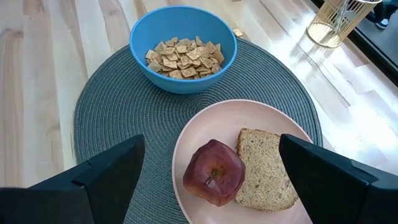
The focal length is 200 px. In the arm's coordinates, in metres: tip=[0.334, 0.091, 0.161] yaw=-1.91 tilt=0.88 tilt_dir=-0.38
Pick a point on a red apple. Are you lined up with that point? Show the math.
Red apple: at (213, 172)
Spot straight below the gripper: (205, 180)
Error right in the picture ≈ 0.008 m
Error up in the picture ≈ 0.008 m
Picture right, in the arm's axes = (cos(yaw), sin(yaw)) = (cos(-1.91), sin(-1.91)) = (-0.333, -0.943)
Picture up, in the arm's axes = (-sin(yaw), cos(yaw)) = (0.943, -0.333)
Move = error right × picture right + error up × picture up = 0.008 × (-0.333, -0.943) + 0.008 × (0.943, -0.333) = (0.005, -0.010) m
Goal = tip + move = (0.334, 0.091) + (0.005, -0.010) = (0.339, 0.081) m
Length of the move = √(0.005² + (-0.010)²) = 0.011 m
Lined up (within 0.02 m)? 0.011 < 0.02, so yes
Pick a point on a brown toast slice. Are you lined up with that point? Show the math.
Brown toast slice: at (266, 169)
Spot straight below the gripper: (205, 180)
Error right in the picture ≈ 0.082 m
Error up in the picture ≈ 0.026 m
Picture right, in the arm's axes = (cos(yaw), sin(yaw)) = (cos(-1.91), sin(-1.91)) = (-0.333, -0.943)
Picture up, in the arm's axes = (-sin(yaw), cos(yaw)) = (0.943, -0.333)
Move = error right × picture right + error up × picture up = 0.082 × (-0.333, -0.943) + 0.026 × (0.943, -0.333) = (-0.003, -0.086) m
Goal = tip + move = (0.334, 0.091) + (-0.003, -0.086) = (0.331, 0.005) m
Length of the move = √((-0.003)² + (-0.086)²) = 0.086 m
Lined up (within 0.02 m)? 0.086 ≥ 0.02, so no
